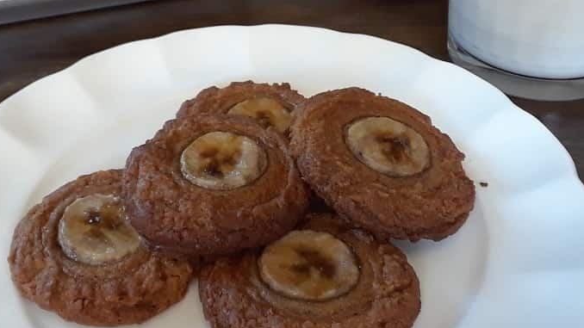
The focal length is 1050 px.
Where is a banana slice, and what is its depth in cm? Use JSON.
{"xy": [309, 266], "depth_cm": 33.1}
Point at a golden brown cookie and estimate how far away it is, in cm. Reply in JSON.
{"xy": [312, 300], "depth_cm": 32.4}
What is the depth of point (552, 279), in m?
0.33
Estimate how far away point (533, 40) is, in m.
0.42
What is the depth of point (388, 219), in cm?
33.7
